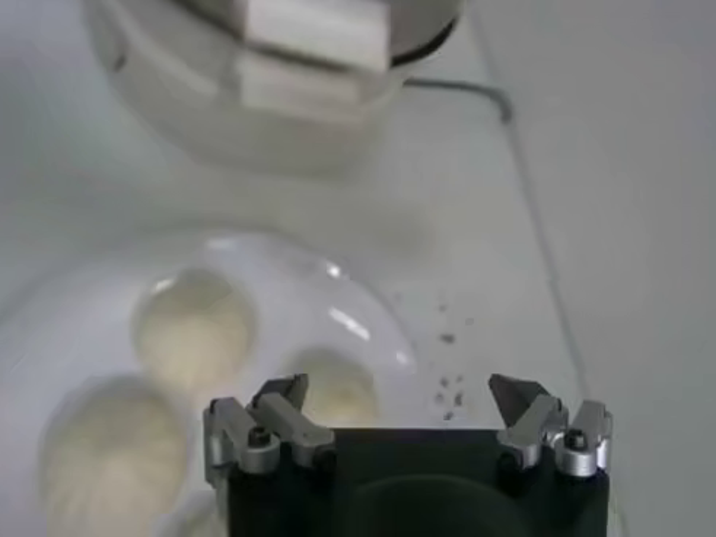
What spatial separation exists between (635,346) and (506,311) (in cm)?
11.9

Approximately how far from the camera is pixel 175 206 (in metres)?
0.400

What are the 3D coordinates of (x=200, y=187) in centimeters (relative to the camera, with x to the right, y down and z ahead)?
(-13.3, -6.8, 41.5)

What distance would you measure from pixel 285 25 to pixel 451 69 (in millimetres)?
396

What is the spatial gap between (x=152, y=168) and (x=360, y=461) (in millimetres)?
338

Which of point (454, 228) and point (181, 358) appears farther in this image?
point (454, 228)

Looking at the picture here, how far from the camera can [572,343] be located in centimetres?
49.4

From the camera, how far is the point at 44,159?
378 mm

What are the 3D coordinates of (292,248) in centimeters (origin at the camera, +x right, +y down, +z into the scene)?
(-5.3, -1.6, 39.8)

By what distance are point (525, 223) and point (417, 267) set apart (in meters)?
0.161

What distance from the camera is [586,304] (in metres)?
0.525

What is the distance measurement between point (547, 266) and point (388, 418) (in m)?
0.262

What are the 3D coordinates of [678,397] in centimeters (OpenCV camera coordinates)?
(26.7, 10.7, 38.7)

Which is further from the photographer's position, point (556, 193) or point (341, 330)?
point (556, 193)

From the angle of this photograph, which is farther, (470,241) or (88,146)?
(470,241)

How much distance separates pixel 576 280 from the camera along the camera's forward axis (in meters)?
0.534

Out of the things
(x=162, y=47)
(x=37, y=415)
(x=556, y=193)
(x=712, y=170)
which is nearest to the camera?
(x=37, y=415)

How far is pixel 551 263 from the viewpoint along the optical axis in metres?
0.530

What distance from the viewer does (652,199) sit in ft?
1.364

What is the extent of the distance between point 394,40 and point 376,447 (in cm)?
25.7

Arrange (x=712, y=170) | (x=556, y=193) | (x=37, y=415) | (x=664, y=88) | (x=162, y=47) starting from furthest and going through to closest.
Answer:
(x=556, y=193), (x=664, y=88), (x=712, y=170), (x=162, y=47), (x=37, y=415)

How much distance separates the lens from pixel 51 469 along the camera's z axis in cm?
29.7

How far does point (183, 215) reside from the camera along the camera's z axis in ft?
1.309
